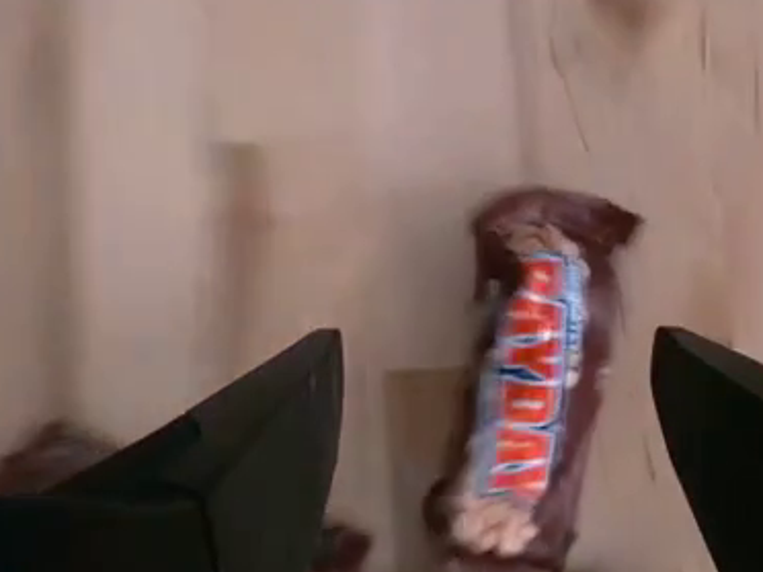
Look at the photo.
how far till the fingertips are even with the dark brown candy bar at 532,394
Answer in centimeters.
About 2.9 centimeters.
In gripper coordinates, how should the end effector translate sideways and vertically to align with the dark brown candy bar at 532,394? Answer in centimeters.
0.9 centimeters to the right, 2.7 centimeters down.
